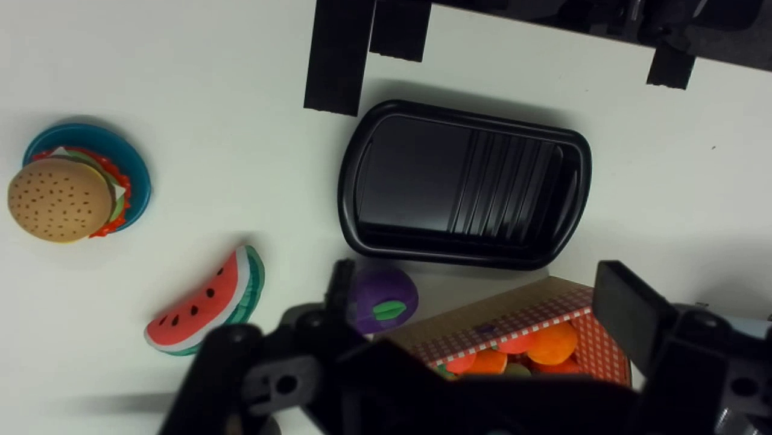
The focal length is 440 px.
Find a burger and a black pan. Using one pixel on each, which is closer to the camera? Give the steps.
Burger: at (60, 199), depth ≈ 35.3 cm
Black pan: at (446, 180), depth ≈ 45.3 cm
Depths: 35.3 < 45.3
Answer: burger
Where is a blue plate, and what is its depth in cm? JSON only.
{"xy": [140, 180], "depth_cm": 40.6}
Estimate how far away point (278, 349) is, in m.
0.11
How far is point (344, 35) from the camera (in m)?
0.41
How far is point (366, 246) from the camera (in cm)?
44.0
